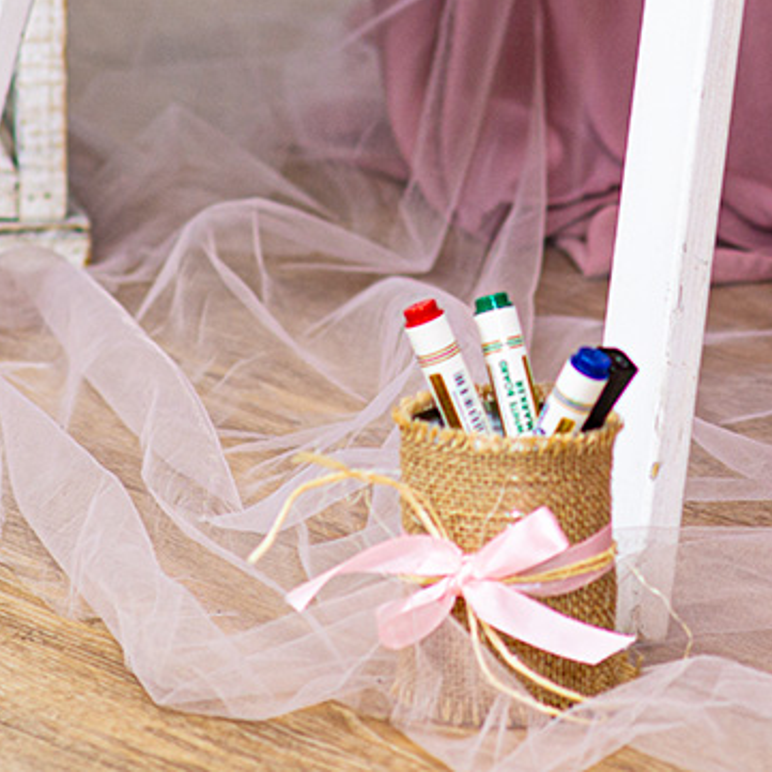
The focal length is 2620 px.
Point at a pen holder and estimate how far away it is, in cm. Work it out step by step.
Location: (480, 516)
Edges: (484, 392), (484, 717)
Apparent size = 717 - 392 = 325 px
True size ≈ 12.3 cm
Distance = focal length × true size / apparent size = 2620 × 12.3 / 325 = 99.2 cm
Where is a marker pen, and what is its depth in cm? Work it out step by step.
Location: (507, 364)
Edges: (492, 296), (522, 435)
Apparent size = √((522 - 492)² + (435 - 296)²) = 142 px
True size ≈ 5.5 cm
Distance = focal length × true size / apparent size = 2620 × 5.5 / 142 = 101.5 cm
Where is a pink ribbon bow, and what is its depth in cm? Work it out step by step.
Location: (484, 589)
Edges: (287, 593), (634, 640)
Apparent size = √((634 - 287)² + (640 - 593)²) = 350 px
True size ≈ 13.0 cm
Distance = focal length × true size / apparent size = 2620 × 13.0 / 350 = 97.3 cm
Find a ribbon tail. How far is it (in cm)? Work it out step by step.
Location: (542, 625)
Edges: (465, 593), (623, 651)
Apparent size = √((623 - 465)² + (651 - 593)²) = 168 px
True size ≈ 6.2 cm
Distance = focal length × true size / apparent size = 2620 × 6.2 / 168 = 96.7 cm
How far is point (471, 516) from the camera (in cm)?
98.6
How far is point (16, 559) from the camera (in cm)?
114.3
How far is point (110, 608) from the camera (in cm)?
107.4
